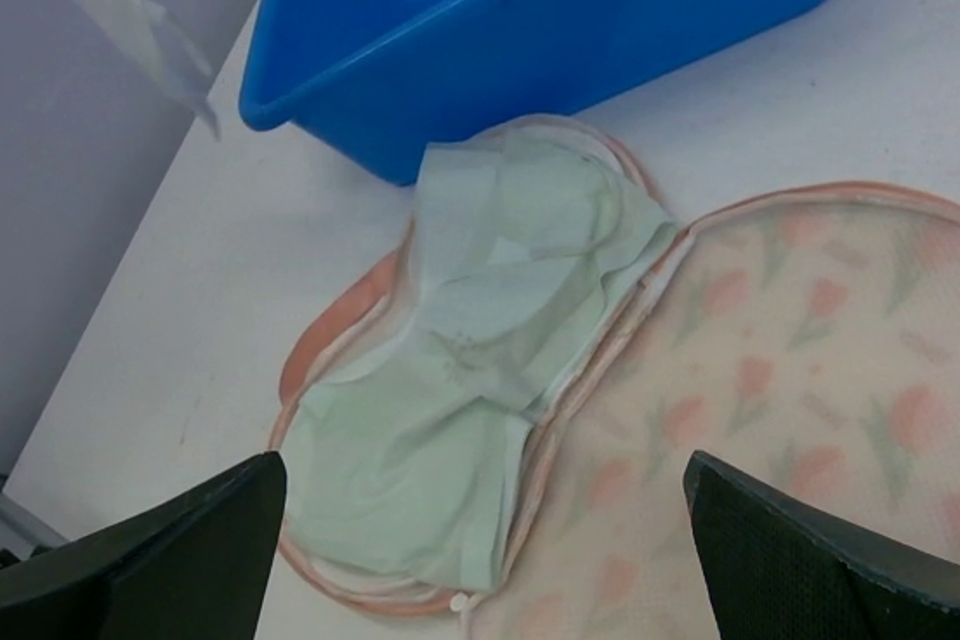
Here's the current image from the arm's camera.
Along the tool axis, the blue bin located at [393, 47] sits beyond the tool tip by 302 millimetres.
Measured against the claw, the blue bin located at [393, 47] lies left.
